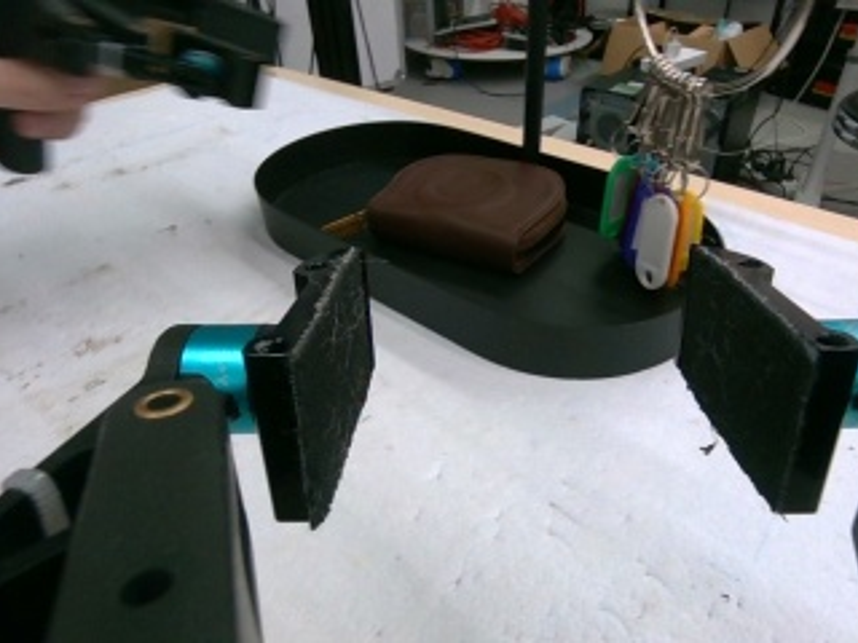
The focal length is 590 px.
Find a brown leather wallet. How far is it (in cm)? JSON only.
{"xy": [470, 207], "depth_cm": 32.8}
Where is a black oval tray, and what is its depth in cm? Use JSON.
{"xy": [315, 167], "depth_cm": 42.4}
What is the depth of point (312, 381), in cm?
8.2
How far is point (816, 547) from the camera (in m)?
0.19
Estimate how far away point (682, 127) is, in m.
0.27
